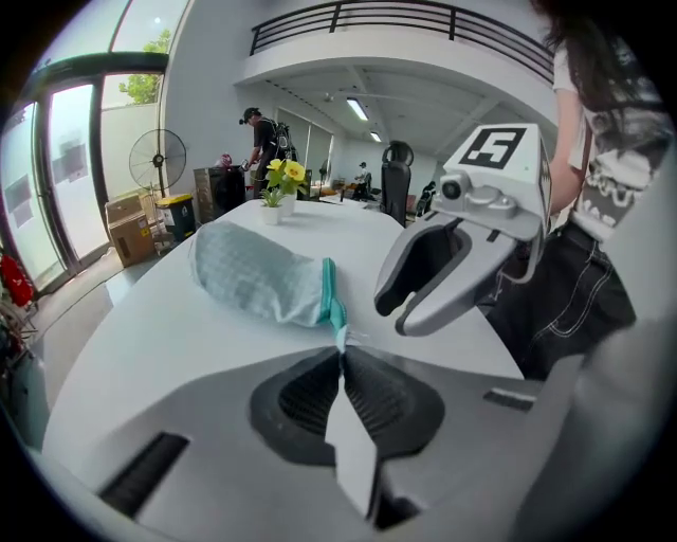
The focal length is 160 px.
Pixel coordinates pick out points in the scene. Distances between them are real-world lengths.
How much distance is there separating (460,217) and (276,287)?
7.51 inches

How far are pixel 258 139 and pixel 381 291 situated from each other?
225.7 centimetres

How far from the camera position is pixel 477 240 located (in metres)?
0.095

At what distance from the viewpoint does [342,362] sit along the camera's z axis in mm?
102

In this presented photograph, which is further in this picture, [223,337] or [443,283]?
[223,337]

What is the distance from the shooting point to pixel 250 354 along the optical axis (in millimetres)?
130

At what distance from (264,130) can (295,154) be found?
469 millimetres

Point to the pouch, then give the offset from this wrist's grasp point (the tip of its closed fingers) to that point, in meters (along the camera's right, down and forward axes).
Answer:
[254, 278], offset (-0.098, -0.042, 0.047)

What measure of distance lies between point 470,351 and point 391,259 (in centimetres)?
17.1

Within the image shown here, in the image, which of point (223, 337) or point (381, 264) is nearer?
point (223, 337)

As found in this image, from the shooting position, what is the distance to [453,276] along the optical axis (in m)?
0.093

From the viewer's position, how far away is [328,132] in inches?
170.22

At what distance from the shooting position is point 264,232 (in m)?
0.342

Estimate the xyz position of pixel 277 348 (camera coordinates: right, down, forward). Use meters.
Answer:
(-0.060, 0.079, 0.140)

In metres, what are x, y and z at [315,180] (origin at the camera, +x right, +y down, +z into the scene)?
(-0.767, -2.915, 4.863)

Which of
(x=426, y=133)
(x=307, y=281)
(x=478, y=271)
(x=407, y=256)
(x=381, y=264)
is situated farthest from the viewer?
(x=426, y=133)

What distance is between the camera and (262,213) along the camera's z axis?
36.1 centimetres

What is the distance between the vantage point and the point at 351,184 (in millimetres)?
5183
